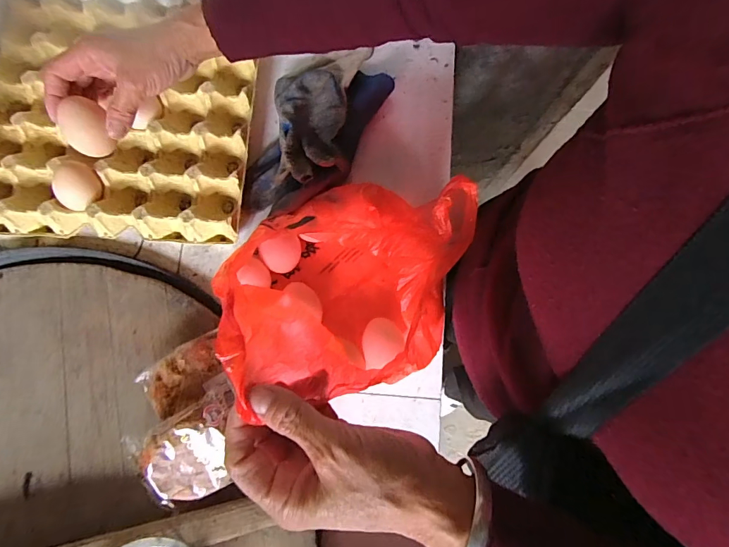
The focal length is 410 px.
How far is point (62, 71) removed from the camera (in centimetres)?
34.7

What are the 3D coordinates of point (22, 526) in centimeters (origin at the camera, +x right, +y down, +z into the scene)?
(-32.3, 23.8, 40.5)

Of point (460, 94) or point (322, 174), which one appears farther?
point (460, 94)

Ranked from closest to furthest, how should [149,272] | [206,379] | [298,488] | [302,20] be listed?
[298,488]
[302,20]
[206,379]
[149,272]

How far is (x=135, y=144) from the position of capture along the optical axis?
18.20 inches

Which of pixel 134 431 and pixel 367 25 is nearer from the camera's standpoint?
pixel 367 25

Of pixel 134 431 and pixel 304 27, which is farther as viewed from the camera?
pixel 134 431

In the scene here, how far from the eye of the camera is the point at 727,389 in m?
0.16

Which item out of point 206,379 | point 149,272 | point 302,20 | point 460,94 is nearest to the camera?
point 302,20

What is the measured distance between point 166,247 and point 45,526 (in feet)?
0.94

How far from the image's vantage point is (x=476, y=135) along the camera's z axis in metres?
0.74

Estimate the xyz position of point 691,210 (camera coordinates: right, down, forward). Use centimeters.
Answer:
(13.0, -2.6, 15.9)

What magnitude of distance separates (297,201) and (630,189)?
31.9 centimetres

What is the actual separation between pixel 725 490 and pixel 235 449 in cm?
22.1

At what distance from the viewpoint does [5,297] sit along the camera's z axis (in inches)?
17.65

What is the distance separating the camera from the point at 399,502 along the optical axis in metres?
0.20

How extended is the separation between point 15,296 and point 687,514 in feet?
1.92

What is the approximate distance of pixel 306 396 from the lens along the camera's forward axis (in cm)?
24.6

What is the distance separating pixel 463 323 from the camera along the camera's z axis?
1.287 ft

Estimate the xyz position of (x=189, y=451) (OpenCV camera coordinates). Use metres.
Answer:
(-0.155, 0.156, 0.373)

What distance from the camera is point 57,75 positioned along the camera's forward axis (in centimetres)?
34.8

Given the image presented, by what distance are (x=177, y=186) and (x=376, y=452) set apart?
0.37 m
